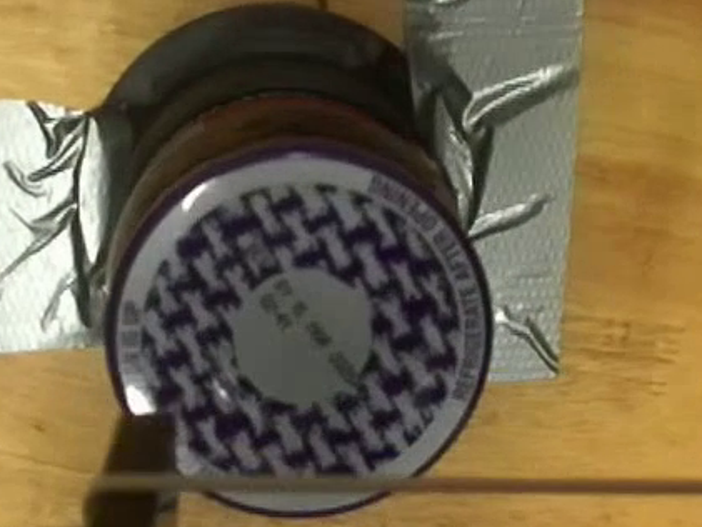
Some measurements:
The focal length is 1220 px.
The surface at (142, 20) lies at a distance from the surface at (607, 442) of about eighteen centimetres.
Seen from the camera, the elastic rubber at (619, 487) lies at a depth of thirty-six centimetres.
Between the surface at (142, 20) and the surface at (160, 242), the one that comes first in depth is the surface at (160, 242).
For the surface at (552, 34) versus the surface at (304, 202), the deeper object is the surface at (552, 34).
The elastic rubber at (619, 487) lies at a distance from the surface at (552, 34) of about thirteen centimetres.
